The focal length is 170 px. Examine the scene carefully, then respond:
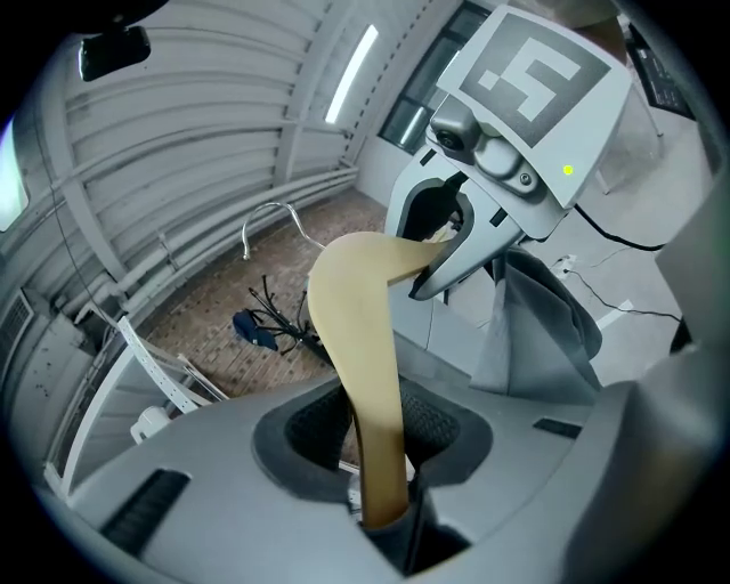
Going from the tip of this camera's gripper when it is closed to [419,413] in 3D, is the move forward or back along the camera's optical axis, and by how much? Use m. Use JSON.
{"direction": "back", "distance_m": 0.033}

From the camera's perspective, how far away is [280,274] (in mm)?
1522

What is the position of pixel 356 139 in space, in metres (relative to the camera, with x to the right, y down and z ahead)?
(-0.209, -2.860, 2.683)

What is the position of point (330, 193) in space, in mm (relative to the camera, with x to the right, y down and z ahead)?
(-640, -1652, 2712)

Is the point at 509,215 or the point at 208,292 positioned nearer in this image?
the point at 509,215

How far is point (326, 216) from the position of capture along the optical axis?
237.1 centimetres

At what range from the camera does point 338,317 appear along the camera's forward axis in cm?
9.6

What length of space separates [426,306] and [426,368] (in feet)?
1.521

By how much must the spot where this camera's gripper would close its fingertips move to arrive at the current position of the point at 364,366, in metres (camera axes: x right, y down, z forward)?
(-0.010, -0.010, -0.018)

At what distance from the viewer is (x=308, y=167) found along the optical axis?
2.244 meters

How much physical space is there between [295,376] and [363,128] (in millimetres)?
3905

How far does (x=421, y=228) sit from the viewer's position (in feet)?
0.479

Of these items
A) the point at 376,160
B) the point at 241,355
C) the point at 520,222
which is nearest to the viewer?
the point at 520,222

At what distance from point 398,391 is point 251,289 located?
100.6 centimetres

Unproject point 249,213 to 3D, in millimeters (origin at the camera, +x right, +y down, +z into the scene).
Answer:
(-1140, -727, 1397)

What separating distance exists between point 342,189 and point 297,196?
1447mm

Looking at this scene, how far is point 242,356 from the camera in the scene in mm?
1015

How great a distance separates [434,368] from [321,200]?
2784 mm

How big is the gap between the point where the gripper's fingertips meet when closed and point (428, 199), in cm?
13.3

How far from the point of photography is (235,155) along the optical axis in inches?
44.06

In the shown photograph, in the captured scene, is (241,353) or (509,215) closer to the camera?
(509,215)

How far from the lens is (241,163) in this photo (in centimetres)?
123.9

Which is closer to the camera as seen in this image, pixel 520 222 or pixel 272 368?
pixel 520 222

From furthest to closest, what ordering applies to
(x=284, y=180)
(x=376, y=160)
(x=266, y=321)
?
(x=376, y=160) → (x=284, y=180) → (x=266, y=321)

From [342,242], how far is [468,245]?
8.3 cm

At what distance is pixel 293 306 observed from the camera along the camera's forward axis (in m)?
1.415

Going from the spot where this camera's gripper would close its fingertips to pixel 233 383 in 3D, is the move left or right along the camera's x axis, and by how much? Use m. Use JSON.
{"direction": "left", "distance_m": 0.900}
